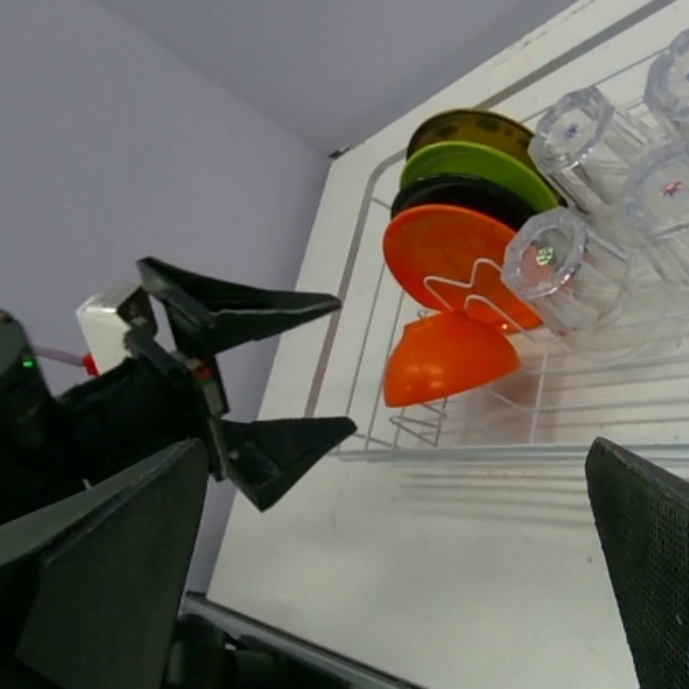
Looking through the camera, how would the orange plate located at 438,240 have to move, left/right, up/down and forward/back, to end up at the orange bowl located at 448,354?
Right: 4 millimetres / down: 92 millimetres / back: 51 millimetres.

Hey, in this wrist-cam shot, is the black plate located at 467,191 down or up from the orange bowl located at 448,354?
Up.

Relative to the green plate located at 448,157, how far left/right, up/down and forward/back is the orange plate located at 438,240, using the camera's directions?
Left: 7 millimetres / down: 63 millimetres / forward: 14 millimetres.

